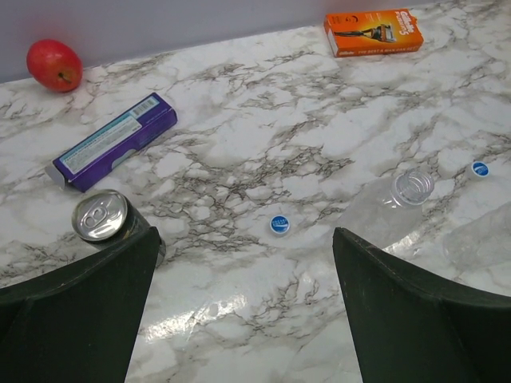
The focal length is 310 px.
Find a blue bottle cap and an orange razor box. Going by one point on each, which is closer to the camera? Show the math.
Blue bottle cap: at (279, 223), depth ≈ 44.7 cm
Orange razor box: at (380, 32), depth ≈ 61.6 cm
Depths: 44.7 < 61.6
Answer: blue bottle cap
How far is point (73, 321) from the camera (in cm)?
8.3
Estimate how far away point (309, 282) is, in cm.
42.8
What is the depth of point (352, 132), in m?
0.54
